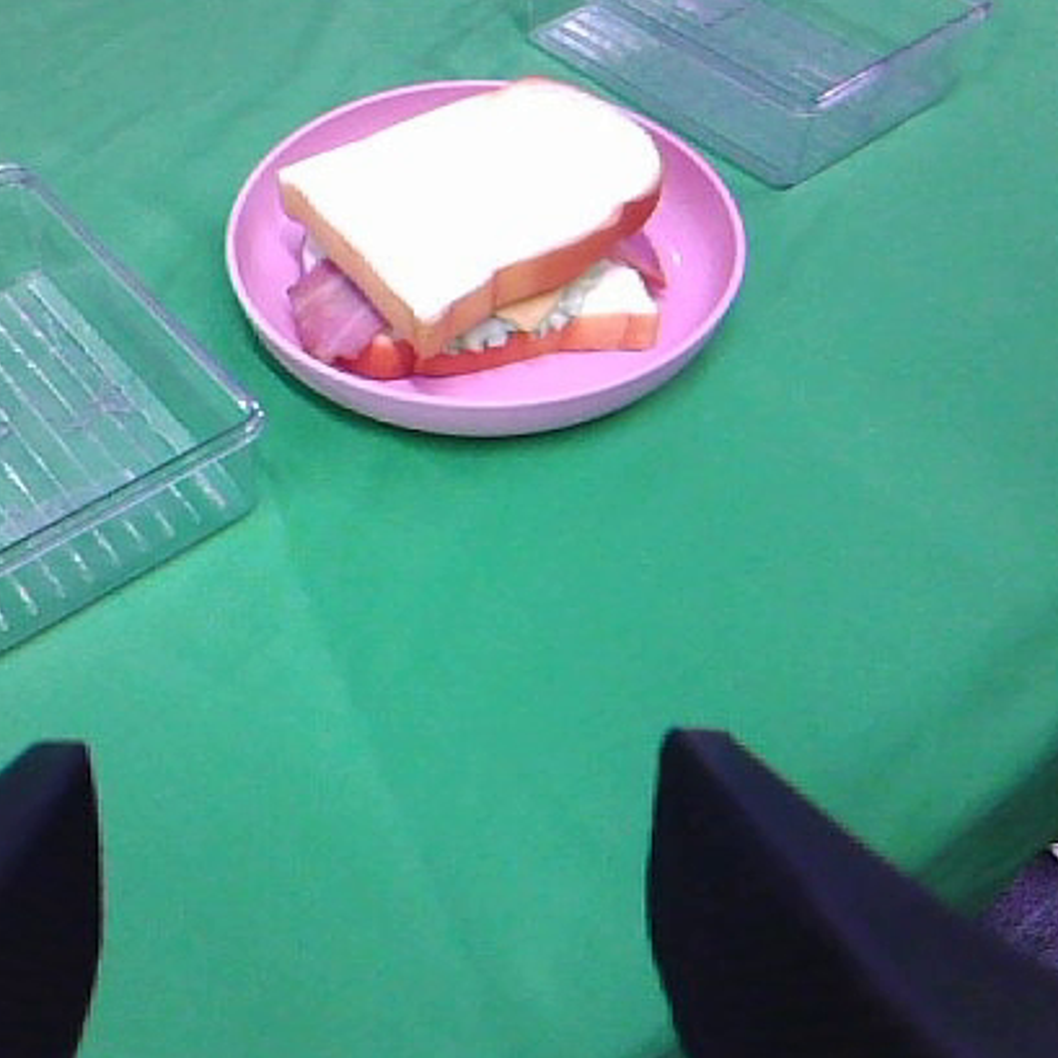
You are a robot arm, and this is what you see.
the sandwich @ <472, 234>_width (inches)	6
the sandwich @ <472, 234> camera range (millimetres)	483
